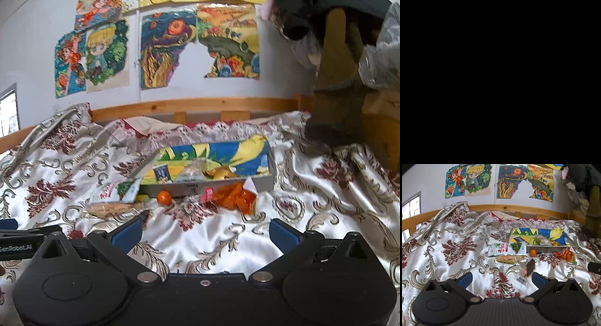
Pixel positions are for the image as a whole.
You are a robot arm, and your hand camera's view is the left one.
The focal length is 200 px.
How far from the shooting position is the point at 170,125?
76.7 cm

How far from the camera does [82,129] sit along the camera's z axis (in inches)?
25.72

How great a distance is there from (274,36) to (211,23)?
282 millimetres

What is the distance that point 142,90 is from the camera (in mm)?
835

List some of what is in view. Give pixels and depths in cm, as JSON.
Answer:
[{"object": "orange bag", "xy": [235, 198], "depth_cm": 35.1}]

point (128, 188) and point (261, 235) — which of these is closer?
point (261, 235)

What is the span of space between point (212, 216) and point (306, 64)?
58.6 centimetres

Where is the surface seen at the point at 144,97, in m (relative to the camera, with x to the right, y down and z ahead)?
(-0.254, -0.301, 0.844)

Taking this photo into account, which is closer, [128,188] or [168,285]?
[168,285]

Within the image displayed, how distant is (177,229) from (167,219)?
0.029 m

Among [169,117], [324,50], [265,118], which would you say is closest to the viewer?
[324,50]

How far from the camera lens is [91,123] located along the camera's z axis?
763mm

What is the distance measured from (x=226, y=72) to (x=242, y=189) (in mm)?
612

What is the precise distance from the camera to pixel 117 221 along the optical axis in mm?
325

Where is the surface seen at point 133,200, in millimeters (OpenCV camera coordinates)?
(-130, 71, 364)

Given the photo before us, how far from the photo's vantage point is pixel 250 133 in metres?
0.665

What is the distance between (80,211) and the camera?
0.385 metres

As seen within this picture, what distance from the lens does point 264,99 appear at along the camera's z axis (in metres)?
0.737
